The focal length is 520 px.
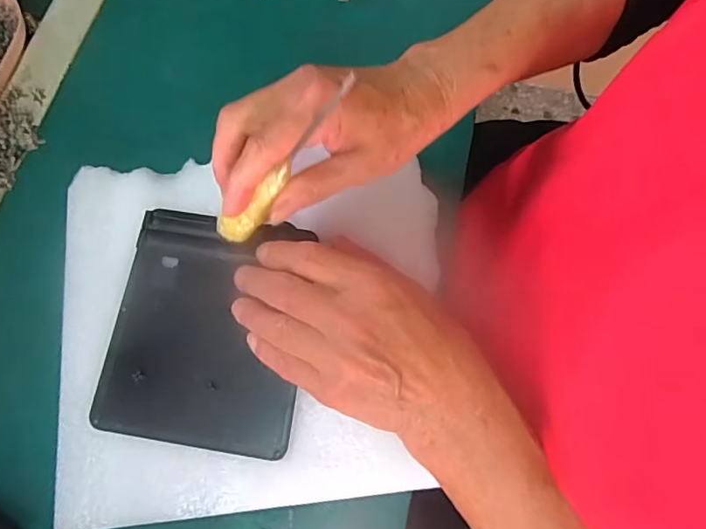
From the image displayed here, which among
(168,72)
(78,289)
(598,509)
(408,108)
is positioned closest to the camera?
(598,509)

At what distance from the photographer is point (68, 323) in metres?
0.296

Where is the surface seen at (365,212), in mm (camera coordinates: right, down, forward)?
(6, -35, 340)

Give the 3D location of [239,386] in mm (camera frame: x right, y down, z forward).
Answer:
(-66, 69, 297)

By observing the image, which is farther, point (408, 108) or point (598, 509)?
point (408, 108)

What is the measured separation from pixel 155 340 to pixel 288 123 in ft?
0.499

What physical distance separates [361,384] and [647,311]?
12.5 centimetres

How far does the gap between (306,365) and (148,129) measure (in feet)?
0.682

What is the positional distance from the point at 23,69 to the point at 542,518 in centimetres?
43.6

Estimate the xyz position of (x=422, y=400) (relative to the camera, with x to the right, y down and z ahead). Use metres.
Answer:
(0.032, 0.066, 0.266)

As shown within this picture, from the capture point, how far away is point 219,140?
0.266 m

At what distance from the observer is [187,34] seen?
371mm

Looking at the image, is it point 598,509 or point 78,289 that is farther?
point 78,289

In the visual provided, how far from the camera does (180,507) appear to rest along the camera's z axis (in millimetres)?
277

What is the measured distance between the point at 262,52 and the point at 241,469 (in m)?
0.288

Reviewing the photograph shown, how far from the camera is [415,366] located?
0.866ft

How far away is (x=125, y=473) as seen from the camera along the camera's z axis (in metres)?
0.277

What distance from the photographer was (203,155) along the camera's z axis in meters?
0.342

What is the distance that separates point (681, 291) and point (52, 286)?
333 millimetres

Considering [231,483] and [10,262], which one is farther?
[10,262]

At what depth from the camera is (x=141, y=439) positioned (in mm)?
282

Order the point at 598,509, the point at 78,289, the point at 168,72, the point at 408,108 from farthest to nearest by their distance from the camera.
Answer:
the point at 168,72 → the point at 78,289 → the point at 408,108 → the point at 598,509

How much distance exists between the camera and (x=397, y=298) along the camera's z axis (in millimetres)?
264
